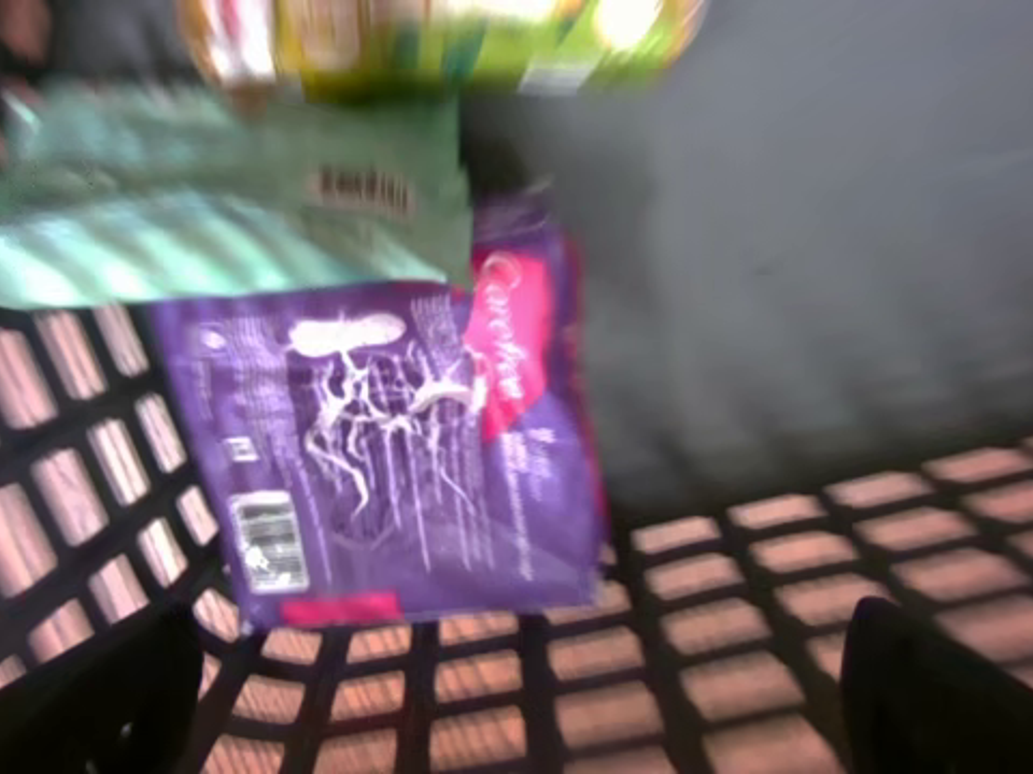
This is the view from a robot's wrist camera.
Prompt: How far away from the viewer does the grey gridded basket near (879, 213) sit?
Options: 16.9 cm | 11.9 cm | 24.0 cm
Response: 24.0 cm

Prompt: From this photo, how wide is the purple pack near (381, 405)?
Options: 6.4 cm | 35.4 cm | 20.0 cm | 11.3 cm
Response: 11.3 cm

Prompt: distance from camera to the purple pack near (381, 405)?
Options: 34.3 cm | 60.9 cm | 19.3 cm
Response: 19.3 cm

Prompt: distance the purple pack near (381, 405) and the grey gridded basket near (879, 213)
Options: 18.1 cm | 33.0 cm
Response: 18.1 cm

